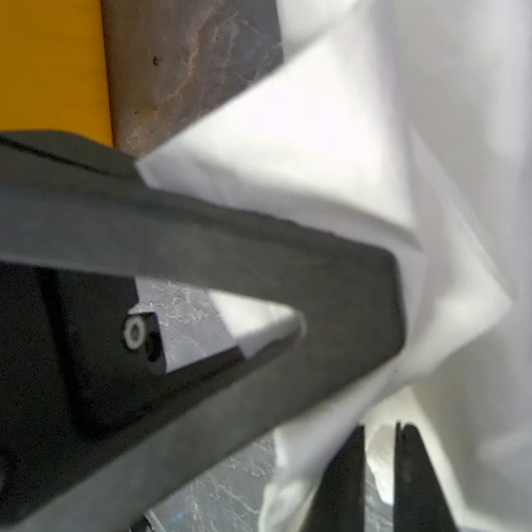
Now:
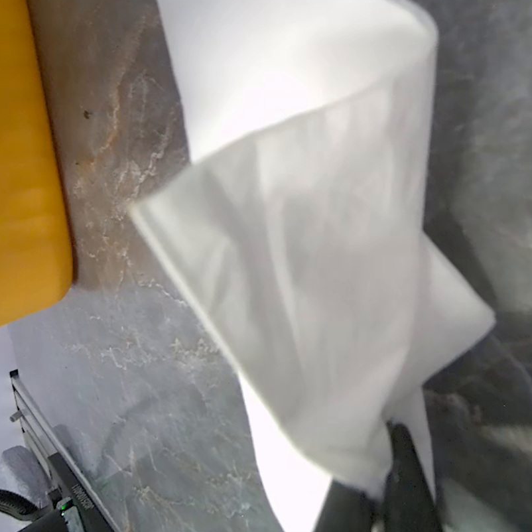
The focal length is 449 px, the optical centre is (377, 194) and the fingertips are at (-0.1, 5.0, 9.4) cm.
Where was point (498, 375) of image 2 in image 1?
out of view
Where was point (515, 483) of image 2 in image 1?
out of view
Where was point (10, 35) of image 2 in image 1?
out of view
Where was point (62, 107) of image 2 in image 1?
[124, 54]
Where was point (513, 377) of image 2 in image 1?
out of view
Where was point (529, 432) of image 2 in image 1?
out of view
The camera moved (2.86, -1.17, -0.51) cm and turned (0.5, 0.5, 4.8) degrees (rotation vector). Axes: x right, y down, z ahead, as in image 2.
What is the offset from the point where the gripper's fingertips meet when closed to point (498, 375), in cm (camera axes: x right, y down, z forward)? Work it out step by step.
Match in image 1: out of view, so can't triangulate
Estimated depth ≈ 8.4 cm
Right of the camera ≈ 2.3 cm
Down from the camera ≈ 3.2 cm
From the fingertips = (right, down, depth) − fingertips = (2.3, 3.2, 8.4) − (-0.1, 5.0, 9.4) = (2.4, -1.8, -1.0) cm
Would closing now pinch that exact spot? no
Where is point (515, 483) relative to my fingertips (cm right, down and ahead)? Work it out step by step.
Match in image 1: out of view, so can't triangulate
Estimated depth ≈ 8.6 cm
Right of the camera ≈ 2.6 cm
Down from the camera ≈ 5.2 cm
From the fingertips = (right, down, depth) − fingertips = (2.6, 5.2, 8.6) − (-0.1, 5.0, 9.4) = (2.7, 0.2, -0.8) cm
Would closing now pinch that exact spot? maybe
